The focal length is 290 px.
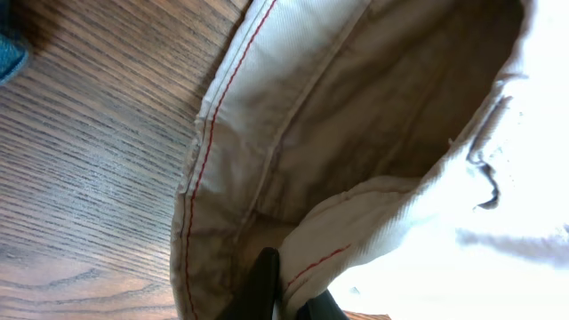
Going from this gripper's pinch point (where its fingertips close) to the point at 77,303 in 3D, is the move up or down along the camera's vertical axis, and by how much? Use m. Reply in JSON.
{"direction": "down", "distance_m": 0.044}

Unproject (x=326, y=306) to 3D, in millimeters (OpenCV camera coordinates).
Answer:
(8, 30, 59)

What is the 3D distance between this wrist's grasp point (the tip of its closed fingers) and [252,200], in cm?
4.8

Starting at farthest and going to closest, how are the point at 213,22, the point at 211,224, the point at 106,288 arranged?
the point at 106,288 > the point at 211,224 > the point at 213,22

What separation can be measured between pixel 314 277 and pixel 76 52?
11.5cm

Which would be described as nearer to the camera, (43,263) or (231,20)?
(231,20)

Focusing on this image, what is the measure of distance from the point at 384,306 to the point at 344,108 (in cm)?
12.3

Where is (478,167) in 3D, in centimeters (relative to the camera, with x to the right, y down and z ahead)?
(8.8, 0.3, 13.0)

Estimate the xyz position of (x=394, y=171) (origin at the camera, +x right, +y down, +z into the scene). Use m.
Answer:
(0.055, 0.005, 0.145)

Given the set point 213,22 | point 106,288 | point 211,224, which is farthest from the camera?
point 106,288

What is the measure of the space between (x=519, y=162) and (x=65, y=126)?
20.7cm

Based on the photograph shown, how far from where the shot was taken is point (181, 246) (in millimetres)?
131

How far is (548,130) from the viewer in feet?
0.462

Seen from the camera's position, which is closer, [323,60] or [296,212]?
[323,60]

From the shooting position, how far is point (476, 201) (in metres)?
0.142

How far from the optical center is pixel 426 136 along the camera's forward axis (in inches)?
5.60

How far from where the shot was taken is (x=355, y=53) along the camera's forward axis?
124 millimetres

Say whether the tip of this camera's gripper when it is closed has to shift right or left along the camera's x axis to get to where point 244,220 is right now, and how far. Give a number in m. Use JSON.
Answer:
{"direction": "left", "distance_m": 0.019}

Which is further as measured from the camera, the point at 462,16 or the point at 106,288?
the point at 106,288

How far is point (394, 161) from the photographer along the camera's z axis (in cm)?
14.4

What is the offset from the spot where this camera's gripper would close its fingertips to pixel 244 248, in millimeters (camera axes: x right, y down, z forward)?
(-19, 8, 43)

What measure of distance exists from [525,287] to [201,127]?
219 mm

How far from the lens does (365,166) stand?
14.4 centimetres

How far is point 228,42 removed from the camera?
0.383 feet

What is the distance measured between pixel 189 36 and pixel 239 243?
0.093 m

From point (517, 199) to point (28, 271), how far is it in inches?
9.84

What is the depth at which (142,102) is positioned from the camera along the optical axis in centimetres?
11.9
